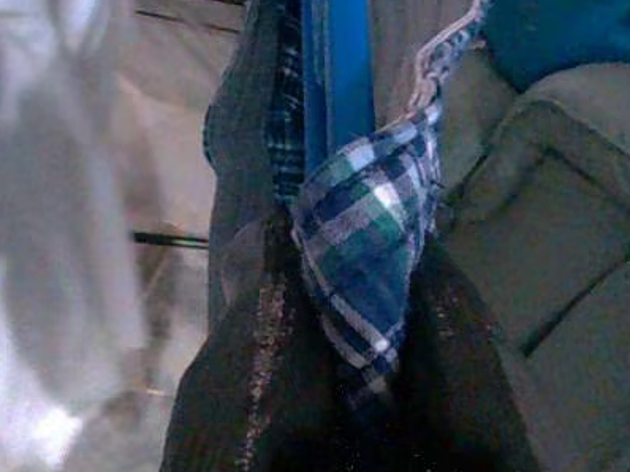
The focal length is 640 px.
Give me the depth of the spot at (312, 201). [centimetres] 6.9 centimetres
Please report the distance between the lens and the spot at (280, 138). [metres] 0.133 metres
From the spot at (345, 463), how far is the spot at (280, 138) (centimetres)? 7.7 centimetres
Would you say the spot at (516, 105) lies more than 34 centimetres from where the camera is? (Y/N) Y
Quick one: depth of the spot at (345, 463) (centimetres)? 7.2 centimetres
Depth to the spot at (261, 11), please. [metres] 0.137 metres
